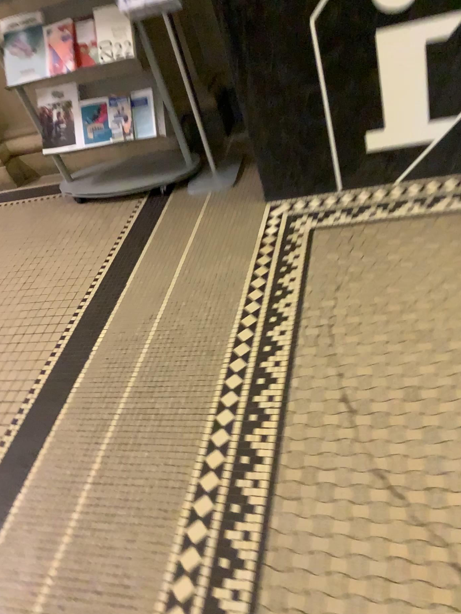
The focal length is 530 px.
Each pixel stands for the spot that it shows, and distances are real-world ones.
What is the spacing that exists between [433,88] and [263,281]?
857 mm

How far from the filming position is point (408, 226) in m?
1.77

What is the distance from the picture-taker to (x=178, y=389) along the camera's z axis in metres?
1.57

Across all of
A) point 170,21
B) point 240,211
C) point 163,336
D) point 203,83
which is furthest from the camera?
point 203,83

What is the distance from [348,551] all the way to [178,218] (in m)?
1.53

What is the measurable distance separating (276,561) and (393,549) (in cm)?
25

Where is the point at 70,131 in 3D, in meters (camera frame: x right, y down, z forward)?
(-0.73, -0.81, 2.43)

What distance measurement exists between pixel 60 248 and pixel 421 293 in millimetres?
1592

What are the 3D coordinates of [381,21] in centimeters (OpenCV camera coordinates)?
(47, -89, 164)

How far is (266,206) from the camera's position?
6.97 ft

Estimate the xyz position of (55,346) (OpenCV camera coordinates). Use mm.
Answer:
(-621, 141, 1884)

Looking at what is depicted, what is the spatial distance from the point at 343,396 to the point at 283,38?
118 centimetres

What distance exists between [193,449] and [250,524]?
0.27 metres

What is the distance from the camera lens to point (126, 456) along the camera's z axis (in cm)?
145

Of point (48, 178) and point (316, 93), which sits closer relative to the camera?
point (316, 93)

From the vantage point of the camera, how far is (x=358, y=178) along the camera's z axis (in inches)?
79.4

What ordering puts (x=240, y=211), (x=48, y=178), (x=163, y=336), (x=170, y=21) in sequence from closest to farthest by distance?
(x=163, y=336)
(x=240, y=211)
(x=170, y=21)
(x=48, y=178)

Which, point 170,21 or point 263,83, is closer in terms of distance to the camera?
point 263,83

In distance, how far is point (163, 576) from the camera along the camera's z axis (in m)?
1.18

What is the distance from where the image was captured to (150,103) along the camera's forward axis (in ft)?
7.64

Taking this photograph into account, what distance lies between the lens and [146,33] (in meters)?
2.48

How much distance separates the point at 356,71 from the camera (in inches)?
69.6

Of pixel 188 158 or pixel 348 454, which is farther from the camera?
pixel 188 158
